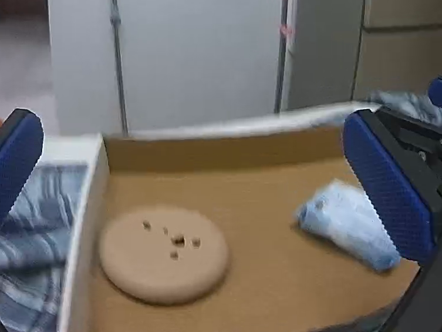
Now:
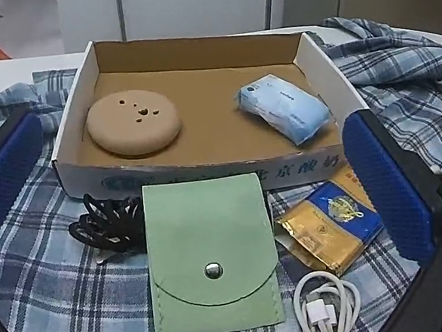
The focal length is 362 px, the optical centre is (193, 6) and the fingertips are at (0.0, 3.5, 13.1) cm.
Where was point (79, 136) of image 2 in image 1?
[90, 273]
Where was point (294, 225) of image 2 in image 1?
out of view
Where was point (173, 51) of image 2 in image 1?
[211, 150]
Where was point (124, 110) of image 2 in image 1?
[151, 238]
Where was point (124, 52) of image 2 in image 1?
[143, 149]
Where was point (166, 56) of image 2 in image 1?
[202, 156]
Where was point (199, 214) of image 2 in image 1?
out of view
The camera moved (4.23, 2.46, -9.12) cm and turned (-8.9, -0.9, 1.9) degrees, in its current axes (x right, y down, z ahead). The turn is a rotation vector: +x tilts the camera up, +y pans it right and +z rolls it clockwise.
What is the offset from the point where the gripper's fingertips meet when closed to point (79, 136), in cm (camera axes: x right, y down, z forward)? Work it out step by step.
In image 1: (90, 273)
Lens distortion: too large to triangulate
Depth by eye ≈ 28.0 cm
Right of the camera ≈ -9.6 cm
Down from the camera ≈ 10.9 cm
From the fingertips = (right, down, depth) − fingertips = (-9.6, 10.9, 28.0) − (0.0, 3.5, 13.1) = (-9.6, 7.4, 14.9) cm
Between the fingers? no
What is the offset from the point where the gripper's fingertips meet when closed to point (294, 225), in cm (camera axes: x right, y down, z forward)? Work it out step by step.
In image 1: out of view, so can't triangulate
Depth by eye ≈ 18.7 cm
Right of the camera ≈ 6.2 cm
Down from the camera ≈ 13.5 cm
From the fingertips = (right, down, depth) − fingertips = (6.2, 13.5, 18.7) − (0.0, 3.5, 13.1) = (6.2, 10.0, 5.6) cm
Between the fingers? no
